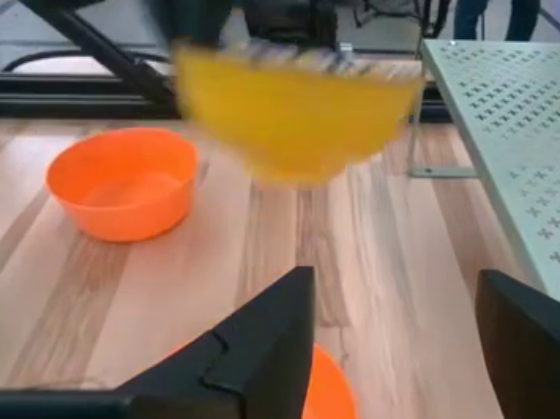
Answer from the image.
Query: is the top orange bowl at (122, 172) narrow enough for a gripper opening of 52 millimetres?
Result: no
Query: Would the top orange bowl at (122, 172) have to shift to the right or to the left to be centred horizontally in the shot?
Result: right
